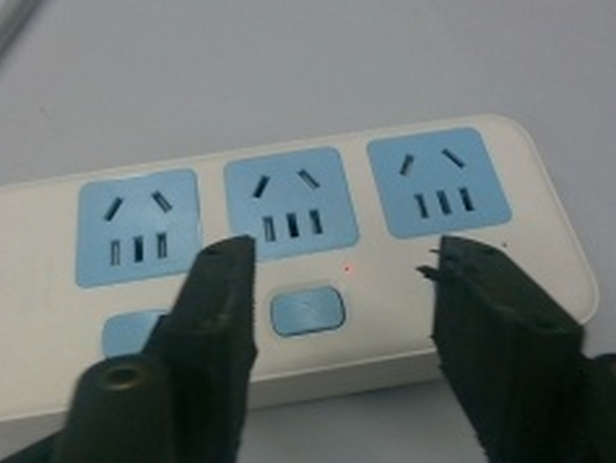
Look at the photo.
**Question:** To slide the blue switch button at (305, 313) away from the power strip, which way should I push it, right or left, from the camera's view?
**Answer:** Right

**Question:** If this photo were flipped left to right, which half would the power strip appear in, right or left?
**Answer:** Right

